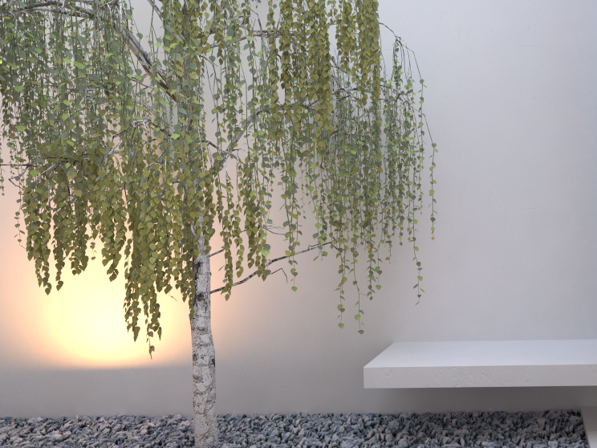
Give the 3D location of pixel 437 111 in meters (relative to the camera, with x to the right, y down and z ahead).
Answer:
(0.73, -0.63, 3.75)

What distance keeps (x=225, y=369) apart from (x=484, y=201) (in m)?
1.78

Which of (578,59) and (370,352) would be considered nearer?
(578,59)

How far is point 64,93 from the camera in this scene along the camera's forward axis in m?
2.68

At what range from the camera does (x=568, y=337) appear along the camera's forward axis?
11.5 feet

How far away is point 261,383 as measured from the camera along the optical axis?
4.09 meters

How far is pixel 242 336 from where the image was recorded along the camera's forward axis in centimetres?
413

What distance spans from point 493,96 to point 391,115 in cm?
75

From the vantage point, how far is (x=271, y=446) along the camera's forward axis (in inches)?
134

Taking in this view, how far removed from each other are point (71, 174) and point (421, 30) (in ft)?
6.38

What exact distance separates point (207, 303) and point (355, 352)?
2.83 feet

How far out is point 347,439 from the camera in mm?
3398

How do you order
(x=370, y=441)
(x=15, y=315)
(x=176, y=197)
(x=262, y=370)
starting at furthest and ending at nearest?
1. (x=15, y=315)
2. (x=262, y=370)
3. (x=370, y=441)
4. (x=176, y=197)

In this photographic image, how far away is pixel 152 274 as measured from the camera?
2.39 meters

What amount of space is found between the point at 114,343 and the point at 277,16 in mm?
2069

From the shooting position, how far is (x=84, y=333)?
4.44m

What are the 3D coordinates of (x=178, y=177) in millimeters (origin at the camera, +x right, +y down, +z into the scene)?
(-406, -158, 2655)

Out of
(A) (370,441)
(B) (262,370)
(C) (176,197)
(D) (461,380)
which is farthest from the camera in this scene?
(B) (262,370)

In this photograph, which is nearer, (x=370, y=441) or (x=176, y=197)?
(x=176, y=197)

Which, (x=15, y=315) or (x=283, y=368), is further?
(x=15, y=315)

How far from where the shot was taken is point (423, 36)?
3784 mm

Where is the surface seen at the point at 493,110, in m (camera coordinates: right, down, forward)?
(1.02, -0.64, 3.65)

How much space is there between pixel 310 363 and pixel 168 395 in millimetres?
864
